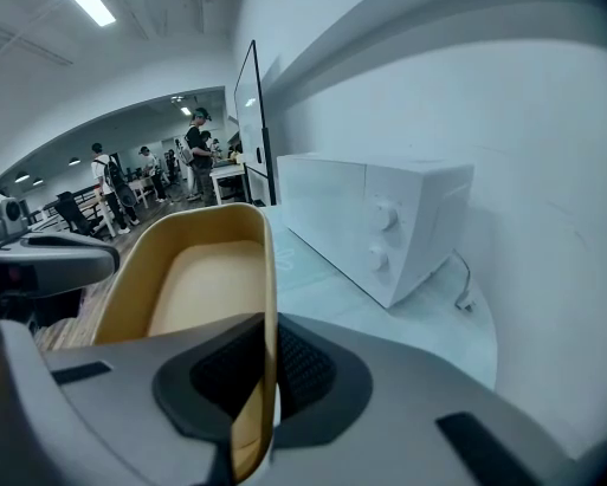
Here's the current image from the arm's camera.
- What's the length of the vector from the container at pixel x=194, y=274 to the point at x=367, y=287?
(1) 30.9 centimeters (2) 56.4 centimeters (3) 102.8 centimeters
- 1
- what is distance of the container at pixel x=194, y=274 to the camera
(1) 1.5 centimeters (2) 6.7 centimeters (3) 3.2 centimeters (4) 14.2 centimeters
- 4
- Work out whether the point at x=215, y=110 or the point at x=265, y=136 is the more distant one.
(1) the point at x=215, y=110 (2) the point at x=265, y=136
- 1
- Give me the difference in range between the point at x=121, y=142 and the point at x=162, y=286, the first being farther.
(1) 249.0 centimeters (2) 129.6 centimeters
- 1
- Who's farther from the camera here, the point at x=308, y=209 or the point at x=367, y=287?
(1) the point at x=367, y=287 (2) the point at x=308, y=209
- 2
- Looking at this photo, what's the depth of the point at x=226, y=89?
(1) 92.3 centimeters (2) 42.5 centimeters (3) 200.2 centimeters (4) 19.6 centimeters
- 3
